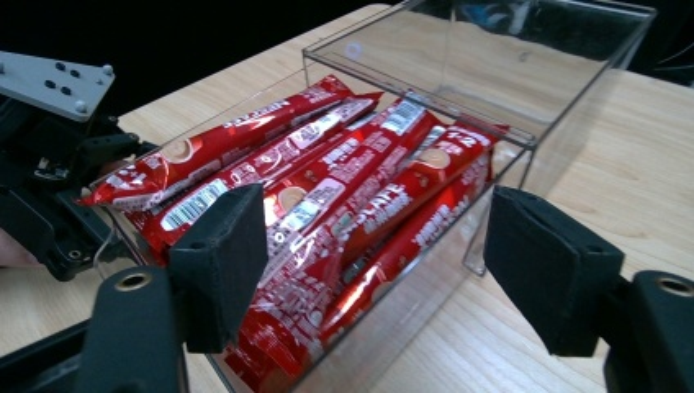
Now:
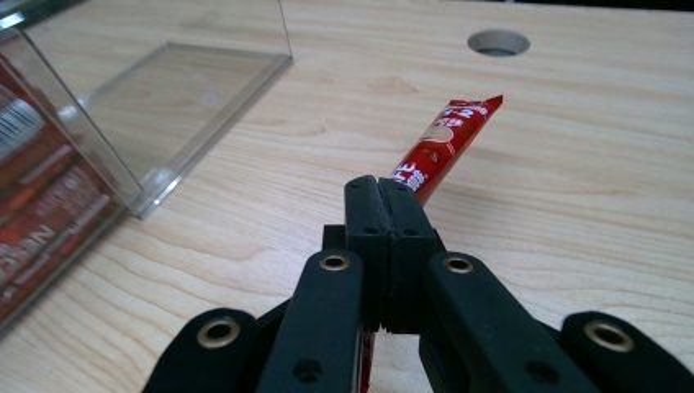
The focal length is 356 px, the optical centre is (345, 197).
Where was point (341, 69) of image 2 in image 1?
[642, 165]
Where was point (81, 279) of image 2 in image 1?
[443, 320]
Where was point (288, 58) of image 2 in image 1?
[585, 139]
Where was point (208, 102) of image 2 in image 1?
hidden
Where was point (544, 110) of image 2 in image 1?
out of view
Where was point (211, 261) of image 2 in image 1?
hidden
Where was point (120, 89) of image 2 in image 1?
hidden
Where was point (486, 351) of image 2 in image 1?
on the gripper
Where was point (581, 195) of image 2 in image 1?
out of view
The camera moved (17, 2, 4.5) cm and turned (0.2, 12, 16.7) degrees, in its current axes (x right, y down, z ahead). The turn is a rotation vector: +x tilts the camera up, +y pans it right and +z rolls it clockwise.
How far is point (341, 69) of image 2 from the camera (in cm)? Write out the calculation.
Same point in image 1: (642, 165)
Lens distortion: small
With the camera's turn undone = (642, 165) rotated by (-0.2, -12, -16.7) degrees = (516, 107)
Disparity in x = 516 - 341 = 175 px
Pixels from centre = 516 - 345 = 171 px
Depth = (focal length · move right - pixels from centre · move ahead) / disparity = (356 · 17 - 171 · 4.5) / 175 = (6052 - 769.5) / 175 = 5282.5 / 175 = 30.2 cm
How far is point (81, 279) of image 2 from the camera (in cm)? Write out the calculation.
Same point in image 1: (443, 320)
Lens distortion: small
With the camera's turn undone = (443, 320) rotated by (-0.2, -12, -16.7) degrees = (397, 295)
Disparity in x = 397 - 81 = 316 px
Pixels from centre = 397 - 345 = 52 px
Depth = (focal length · move right - pixels from centre · move ahead) / disparity = (356 · 17 - 52 · 4.5) / 316 = (6052 - 234) / 316 = 5818 / 316 = 18.4 cm
